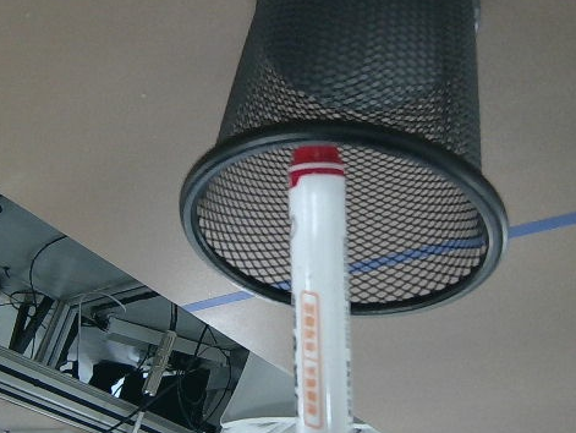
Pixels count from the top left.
Q1. So how far away from us is the surface at <415, 281> in this picture? Measure in centimeters. No need to be exact.
A1. about 19 centimeters

Q2. What distance is the surface at <232, 103> from the camera at? Measure in centimeters. No need to be exact.
A2. about 17 centimeters

Q3. distance from camera to the surface at <199, 297>? Measure in centimeters. No need to be exact.
A3. about 44 centimeters

Q4. Give an estimate of the distance between the surface at <137, 99> and the surface at <199, 297>. Measure in centimeters. No need to be exact.
A4. about 20 centimeters

Q5. Farther one, the surface at <554, 103> or the surface at <325, 217>?
A5. the surface at <554, 103>

Q6. How far away from the viewer does the surface at <51, 143> sit? Measure in centimeters. No need to be exact.
A6. about 31 centimeters

